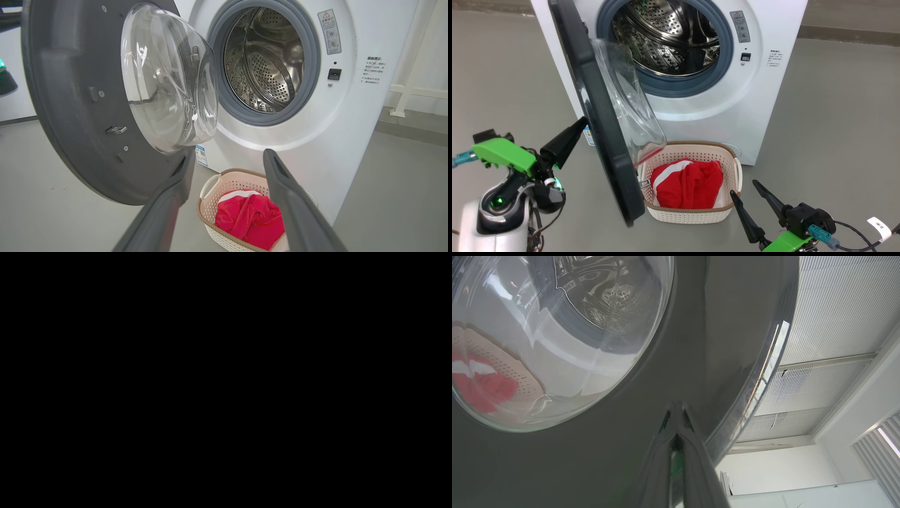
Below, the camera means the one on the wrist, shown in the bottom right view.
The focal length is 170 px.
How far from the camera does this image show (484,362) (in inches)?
15.59

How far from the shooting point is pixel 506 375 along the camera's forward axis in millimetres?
433

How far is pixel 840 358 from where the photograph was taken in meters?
1.48

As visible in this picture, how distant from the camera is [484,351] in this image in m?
0.39

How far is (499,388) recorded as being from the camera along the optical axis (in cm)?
43.4
